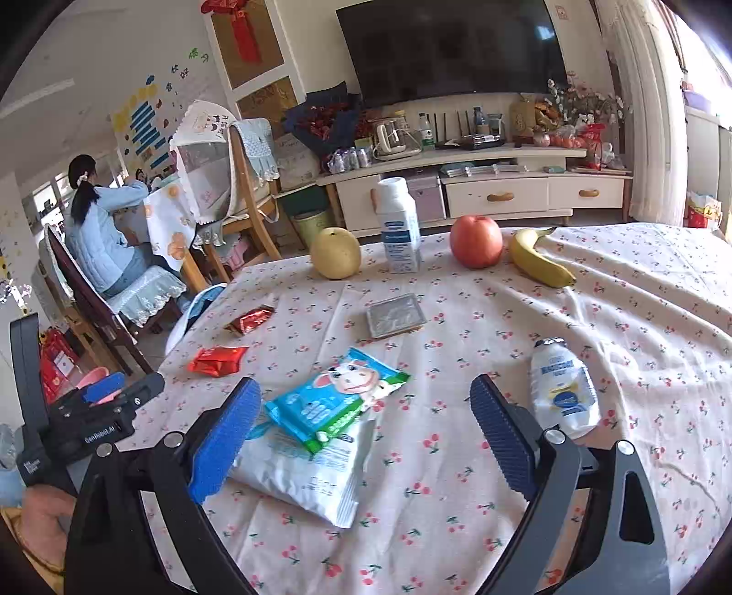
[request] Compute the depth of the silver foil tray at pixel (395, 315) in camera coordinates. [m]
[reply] About 0.327 m.
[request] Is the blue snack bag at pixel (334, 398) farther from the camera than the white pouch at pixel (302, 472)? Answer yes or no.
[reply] Yes.
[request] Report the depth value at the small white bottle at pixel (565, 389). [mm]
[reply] About 180 mm.
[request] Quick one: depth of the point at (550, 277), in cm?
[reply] About 29.5 cm.
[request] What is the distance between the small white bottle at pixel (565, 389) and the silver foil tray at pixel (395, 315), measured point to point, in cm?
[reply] About 20.3 cm.
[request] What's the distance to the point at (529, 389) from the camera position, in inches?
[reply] About 8.3 in.
